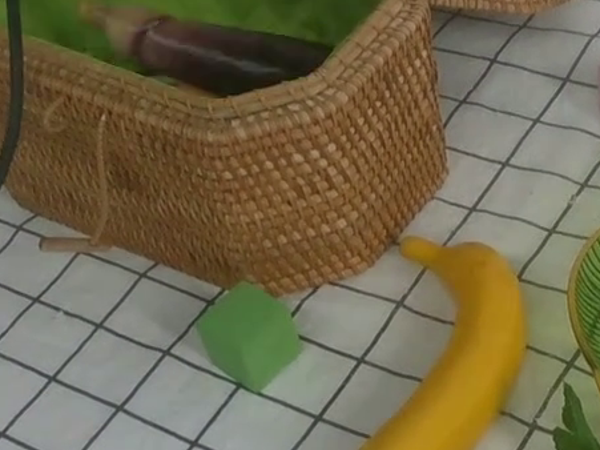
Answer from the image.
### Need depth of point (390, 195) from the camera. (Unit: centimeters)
Approx. 63.6 cm.

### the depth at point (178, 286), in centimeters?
Approx. 67.0 cm.

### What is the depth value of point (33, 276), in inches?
Approx. 27.6 in.

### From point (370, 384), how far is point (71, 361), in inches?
Approx. 6.5 in.

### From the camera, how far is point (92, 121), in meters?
Approx. 0.615 m.

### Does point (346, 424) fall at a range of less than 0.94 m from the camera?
Yes.

